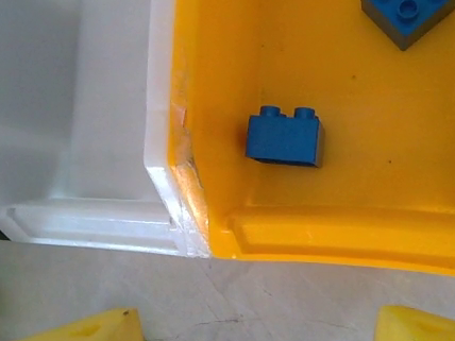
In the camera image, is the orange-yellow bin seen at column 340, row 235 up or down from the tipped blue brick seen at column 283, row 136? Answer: down
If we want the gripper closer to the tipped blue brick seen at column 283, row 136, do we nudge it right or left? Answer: right
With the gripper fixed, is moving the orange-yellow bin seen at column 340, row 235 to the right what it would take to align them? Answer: no
